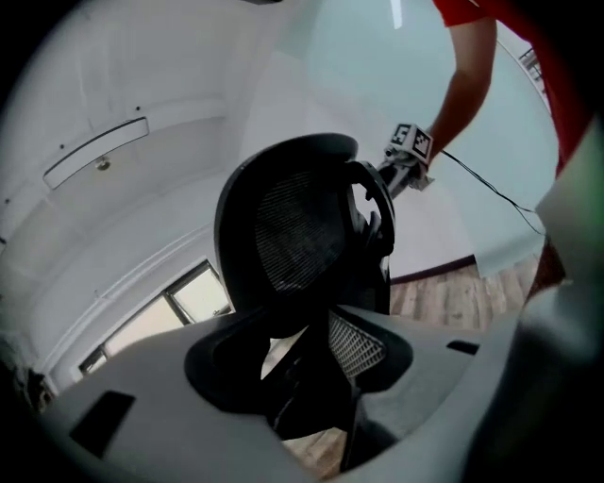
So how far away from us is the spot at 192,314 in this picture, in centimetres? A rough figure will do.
Maybe 177 cm.
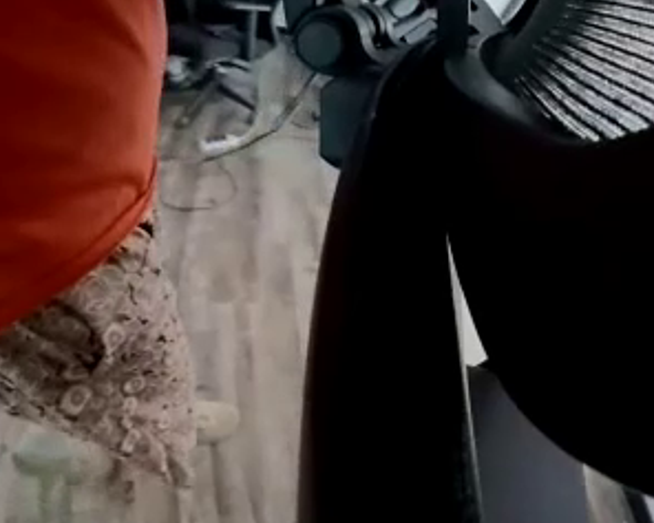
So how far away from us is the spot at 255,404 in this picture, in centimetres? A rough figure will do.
Maybe 95 cm.
